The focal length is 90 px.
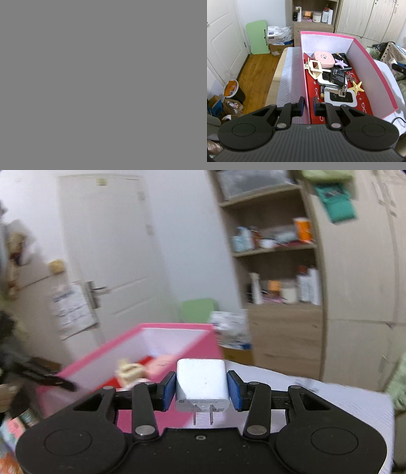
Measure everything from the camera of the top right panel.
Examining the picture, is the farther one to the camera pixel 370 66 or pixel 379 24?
pixel 379 24

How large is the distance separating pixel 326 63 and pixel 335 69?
0.034 meters

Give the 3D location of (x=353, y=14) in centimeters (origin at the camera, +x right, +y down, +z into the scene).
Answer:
(49.4, -67.4, 74.1)

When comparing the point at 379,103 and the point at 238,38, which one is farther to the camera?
the point at 238,38

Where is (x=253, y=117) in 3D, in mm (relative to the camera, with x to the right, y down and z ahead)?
(-45, 33, 62)

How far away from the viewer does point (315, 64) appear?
0.282 meters

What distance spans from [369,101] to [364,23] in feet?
3.347

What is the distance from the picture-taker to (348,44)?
0.322m

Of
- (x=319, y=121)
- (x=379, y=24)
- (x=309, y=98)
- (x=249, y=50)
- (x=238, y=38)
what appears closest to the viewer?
(x=319, y=121)

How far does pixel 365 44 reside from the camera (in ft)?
3.417

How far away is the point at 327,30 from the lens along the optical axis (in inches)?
37.25

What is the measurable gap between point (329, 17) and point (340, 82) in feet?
3.116

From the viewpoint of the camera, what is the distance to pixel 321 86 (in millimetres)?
252

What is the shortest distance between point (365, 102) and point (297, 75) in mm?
227

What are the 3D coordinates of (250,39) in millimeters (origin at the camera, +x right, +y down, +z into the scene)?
(-956, -622, 1233)

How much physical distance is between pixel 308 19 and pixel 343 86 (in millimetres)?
987

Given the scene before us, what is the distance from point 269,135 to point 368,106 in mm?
279

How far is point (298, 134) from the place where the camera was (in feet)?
0.166

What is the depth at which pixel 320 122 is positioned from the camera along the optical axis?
0.178m

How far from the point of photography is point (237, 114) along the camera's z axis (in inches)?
27.66

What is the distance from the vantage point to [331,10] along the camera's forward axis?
811 mm

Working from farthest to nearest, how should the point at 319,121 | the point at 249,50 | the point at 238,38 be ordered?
the point at 249,50
the point at 238,38
the point at 319,121

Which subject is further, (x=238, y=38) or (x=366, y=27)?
(x=238, y=38)
